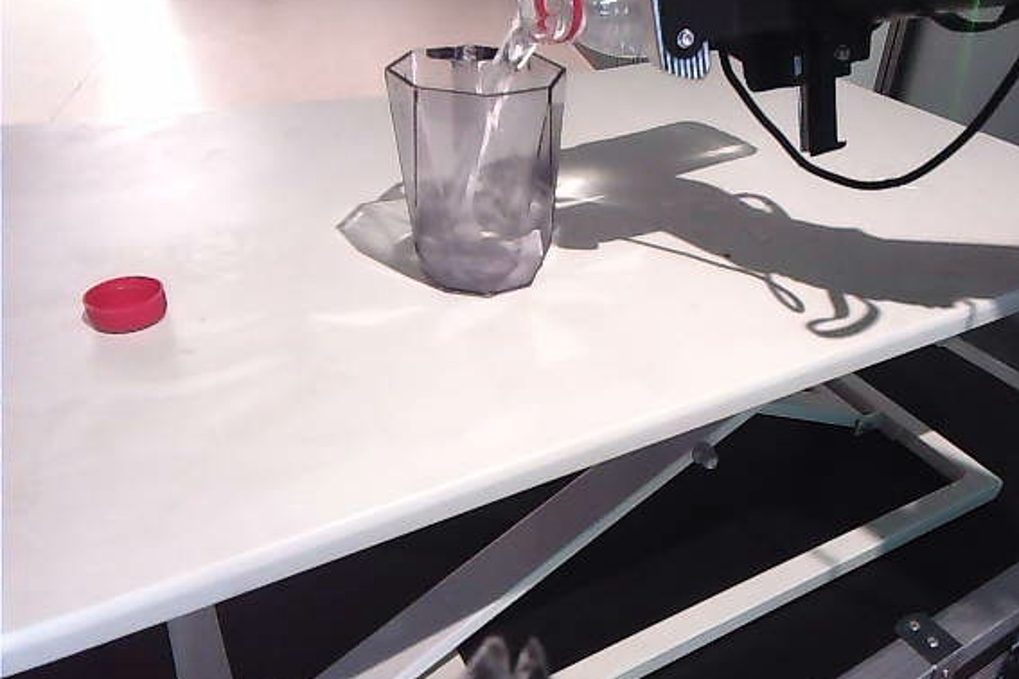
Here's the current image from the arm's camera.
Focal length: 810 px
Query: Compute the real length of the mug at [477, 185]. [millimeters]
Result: At full length, the mug at [477, 185] measures close to 120 mm.
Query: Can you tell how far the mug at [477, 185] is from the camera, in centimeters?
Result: The depth of the mug at [477, 185] is 37.1 cm.
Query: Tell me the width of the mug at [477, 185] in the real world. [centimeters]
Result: The span of the mug at [477, 185] from edge to edge is 7.2 cm.
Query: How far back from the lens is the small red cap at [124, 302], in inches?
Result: Looking through the camera, the small red cap at [124, 302] is about 14.2 in away.
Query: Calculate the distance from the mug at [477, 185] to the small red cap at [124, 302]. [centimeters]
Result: The distance of the mug at [477, 185] from the small red cap at [124, 302] is about 16.3 cm.
